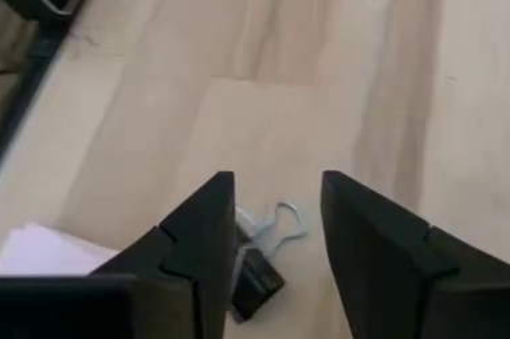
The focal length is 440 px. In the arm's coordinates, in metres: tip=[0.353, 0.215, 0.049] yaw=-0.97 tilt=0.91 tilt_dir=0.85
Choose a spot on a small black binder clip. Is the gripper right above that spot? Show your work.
Small black binder clip: at (257, 260)
Spot straight below the gripper: (312, 240)
Gap right in the picture ≈ -0.020 m
Gap up in the picture ≈ -0.007 m
Picture right, in the arm's axes = (cos(yaw), sin(yaw)) = (cos(-0.97), sin(-0.97)) = (0.565, -0.825)
Picture up, in the arm's axes = (-sin(yaw), cos(yaw)) = (0.825, 0.565)
Move = gap right · picture right + gap up · picture up = -0.020 · (0.565, -0.825) + (-0.007) · (0.825, 0.565) = (-0.017, 0.013) m
New position = tip + move = (0.353, 0.215) + (-0.017, 0.013) = (0.336, 0.228) m
Length of the move = √((-0.017)² + 0.013²) = 0.021 m
Lined up (within 0.02 m)? 0.021 ≥ 0.02, so no
